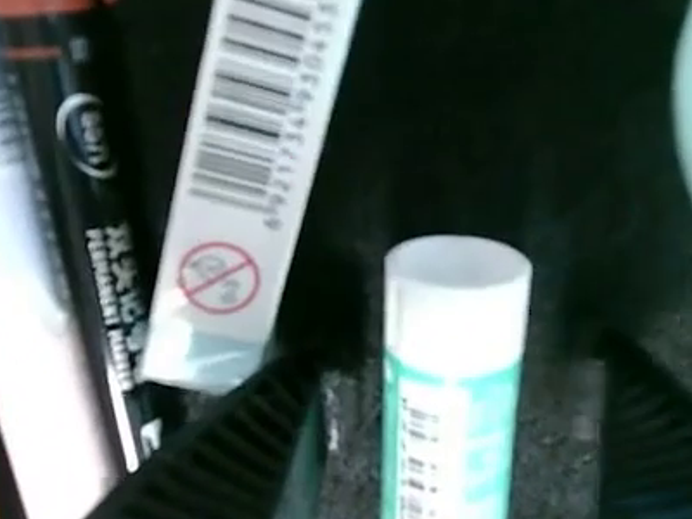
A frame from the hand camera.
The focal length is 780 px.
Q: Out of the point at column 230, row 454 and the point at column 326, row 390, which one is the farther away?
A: point at column 326, row 390
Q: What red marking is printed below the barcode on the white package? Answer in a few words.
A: A circle with a diagonal slash
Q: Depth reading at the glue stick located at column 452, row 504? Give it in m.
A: 0.113
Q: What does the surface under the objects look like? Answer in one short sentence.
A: The objects are on a dark, nearly black surface.
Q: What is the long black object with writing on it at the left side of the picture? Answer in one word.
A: Marker
